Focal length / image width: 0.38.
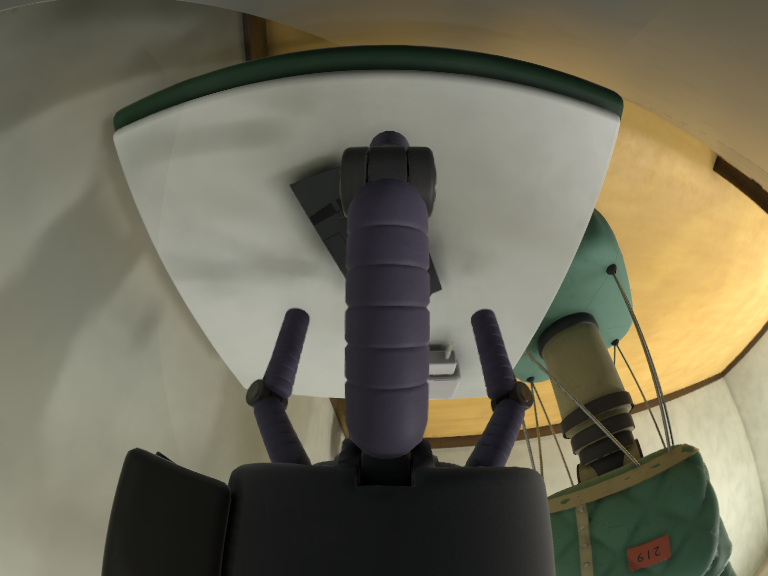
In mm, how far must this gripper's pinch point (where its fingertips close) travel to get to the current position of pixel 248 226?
90

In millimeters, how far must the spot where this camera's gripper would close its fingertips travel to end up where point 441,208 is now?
47

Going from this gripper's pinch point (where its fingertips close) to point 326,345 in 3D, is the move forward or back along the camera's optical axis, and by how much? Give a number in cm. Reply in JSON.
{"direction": "forward", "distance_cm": 10.0}

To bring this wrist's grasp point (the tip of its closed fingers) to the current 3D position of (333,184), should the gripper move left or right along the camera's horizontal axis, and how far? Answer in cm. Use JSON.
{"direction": "left", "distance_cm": 2.6}

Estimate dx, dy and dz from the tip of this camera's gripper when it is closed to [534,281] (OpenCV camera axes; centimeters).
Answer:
(10.0, 0.2, 4.7)

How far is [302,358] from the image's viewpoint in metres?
0.248

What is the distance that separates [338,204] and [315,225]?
0.058 ft

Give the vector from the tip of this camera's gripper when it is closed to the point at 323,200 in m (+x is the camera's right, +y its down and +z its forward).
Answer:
(-0.032, -0.035, 0.000)

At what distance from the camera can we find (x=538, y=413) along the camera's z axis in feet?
4.978

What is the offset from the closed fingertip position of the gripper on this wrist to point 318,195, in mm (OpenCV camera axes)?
(-34, -37, -2)

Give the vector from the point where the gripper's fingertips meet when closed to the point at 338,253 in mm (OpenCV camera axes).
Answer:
(-28, -12, 22)

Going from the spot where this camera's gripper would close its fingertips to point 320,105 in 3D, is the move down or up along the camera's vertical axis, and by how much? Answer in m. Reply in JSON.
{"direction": "up", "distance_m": 0.075}

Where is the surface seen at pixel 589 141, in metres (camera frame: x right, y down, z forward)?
(0.108, -0.077, 0.111)

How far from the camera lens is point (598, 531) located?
22.7 cm

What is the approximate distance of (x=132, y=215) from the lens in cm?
19.6

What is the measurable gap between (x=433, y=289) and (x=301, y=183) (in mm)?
96

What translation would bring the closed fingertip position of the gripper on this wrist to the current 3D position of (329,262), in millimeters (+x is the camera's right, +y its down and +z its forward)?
(-36, -9, 40)

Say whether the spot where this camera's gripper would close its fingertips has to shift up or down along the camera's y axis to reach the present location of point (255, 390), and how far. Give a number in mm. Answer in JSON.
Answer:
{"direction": "down", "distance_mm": 52}

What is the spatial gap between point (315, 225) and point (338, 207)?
0.054ft

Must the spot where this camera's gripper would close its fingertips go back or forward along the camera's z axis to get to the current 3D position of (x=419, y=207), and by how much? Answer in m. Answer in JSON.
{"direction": "back", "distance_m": 0.089}
